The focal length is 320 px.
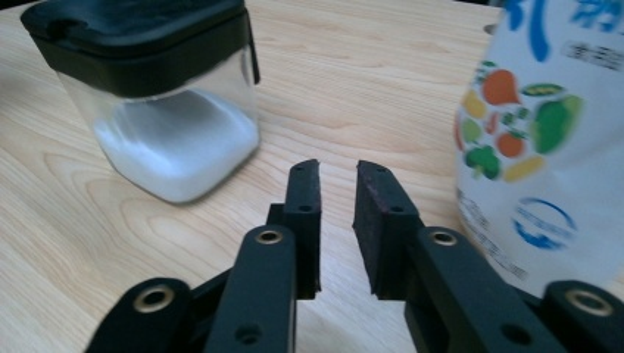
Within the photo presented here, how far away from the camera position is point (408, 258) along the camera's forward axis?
0.252ft

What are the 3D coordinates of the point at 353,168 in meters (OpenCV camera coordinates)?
(0.025, -0.005, 0.191)

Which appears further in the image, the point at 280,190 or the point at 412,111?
the point at 412,111

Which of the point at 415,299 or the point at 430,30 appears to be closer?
the point at 415,299

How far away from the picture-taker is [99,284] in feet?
0.449

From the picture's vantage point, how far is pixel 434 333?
6.4 centimetres

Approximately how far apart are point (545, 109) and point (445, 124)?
0.123m

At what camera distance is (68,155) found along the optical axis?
0.198 m

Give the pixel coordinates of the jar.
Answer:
(158, 96)

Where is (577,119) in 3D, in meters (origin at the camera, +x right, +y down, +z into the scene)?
(0.078, -0.017, 0.093)

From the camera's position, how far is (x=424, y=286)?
68mm

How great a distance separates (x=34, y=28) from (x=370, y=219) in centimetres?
14.9

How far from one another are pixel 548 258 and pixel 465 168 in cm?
4.5

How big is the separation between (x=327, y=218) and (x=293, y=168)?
0.213ft

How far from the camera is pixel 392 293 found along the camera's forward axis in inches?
3.19

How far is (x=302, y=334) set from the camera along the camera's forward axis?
0.402 feet

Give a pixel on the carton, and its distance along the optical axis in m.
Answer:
(546, 133), 0.102 m

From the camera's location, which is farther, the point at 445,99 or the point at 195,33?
the point at 445,99

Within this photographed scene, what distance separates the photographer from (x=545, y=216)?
0.341 ft
